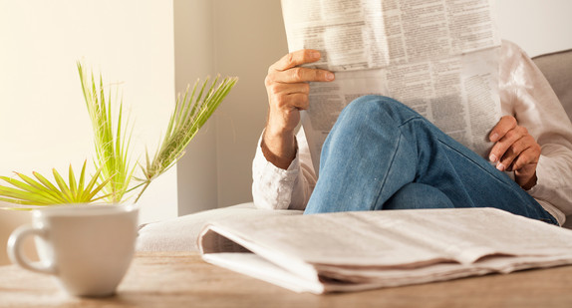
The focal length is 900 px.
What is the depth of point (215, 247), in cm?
104.9
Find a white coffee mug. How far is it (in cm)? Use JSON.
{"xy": [81, 246], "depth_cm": 86.4}
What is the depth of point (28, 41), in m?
2.301
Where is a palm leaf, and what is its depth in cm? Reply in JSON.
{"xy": [108, 137], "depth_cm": 198.3}
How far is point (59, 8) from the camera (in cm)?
228.3
